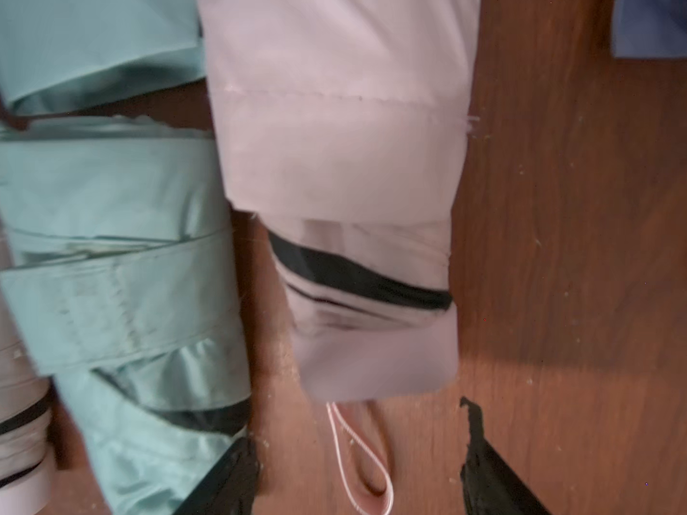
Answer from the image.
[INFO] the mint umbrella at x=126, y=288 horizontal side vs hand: left
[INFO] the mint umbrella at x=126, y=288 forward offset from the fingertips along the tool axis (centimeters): 2
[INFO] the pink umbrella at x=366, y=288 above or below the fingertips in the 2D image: above
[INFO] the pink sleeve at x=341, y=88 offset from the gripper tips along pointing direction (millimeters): 15
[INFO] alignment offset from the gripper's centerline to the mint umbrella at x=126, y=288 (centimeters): left by 7; up by 4
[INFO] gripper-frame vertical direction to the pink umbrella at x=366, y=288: up
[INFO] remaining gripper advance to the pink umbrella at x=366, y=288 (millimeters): 11
